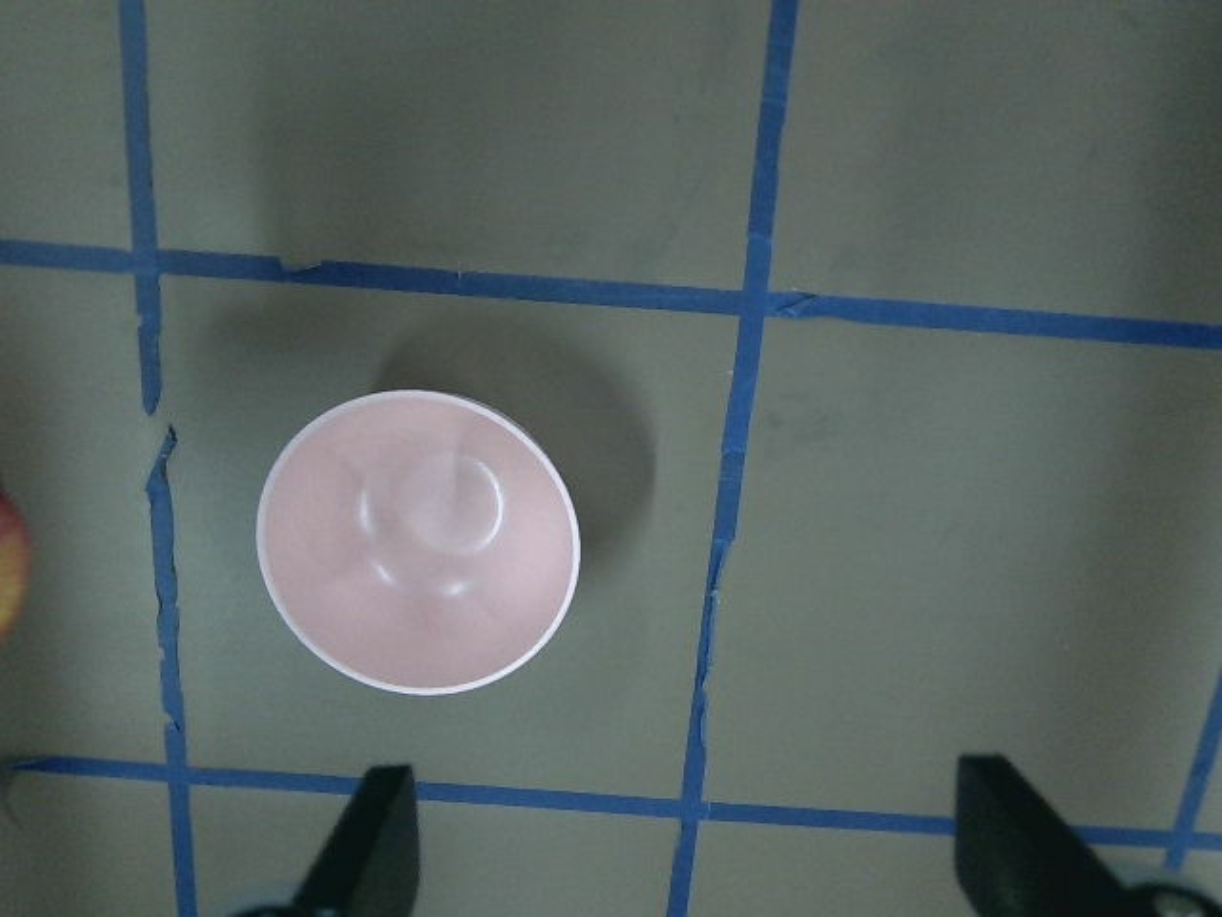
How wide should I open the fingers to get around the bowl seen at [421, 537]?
about 12.0 cm
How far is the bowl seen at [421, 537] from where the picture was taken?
about 38.3 cm
